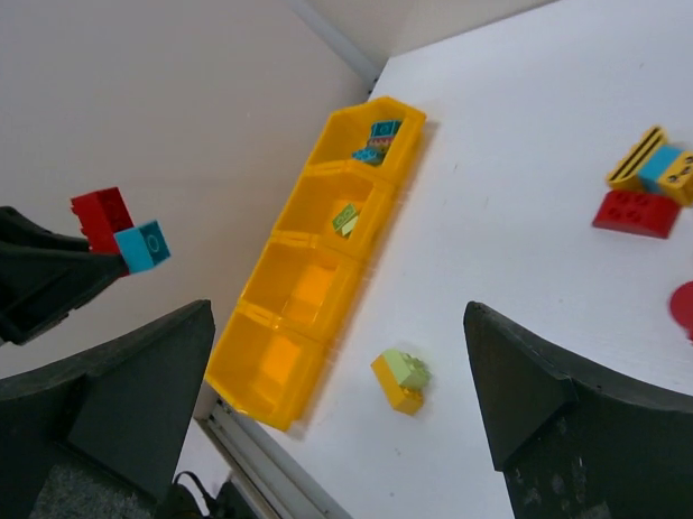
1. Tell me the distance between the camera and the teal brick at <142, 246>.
31.4cm
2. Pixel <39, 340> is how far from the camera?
65.2cm
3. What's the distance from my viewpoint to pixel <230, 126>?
77.3cm
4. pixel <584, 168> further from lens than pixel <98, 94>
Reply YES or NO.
NO
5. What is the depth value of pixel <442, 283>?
51.3cm
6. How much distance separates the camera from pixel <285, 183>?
84.4cm
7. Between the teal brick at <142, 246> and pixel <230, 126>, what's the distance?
51.5cm
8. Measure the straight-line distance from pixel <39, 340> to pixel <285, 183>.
47.0cm
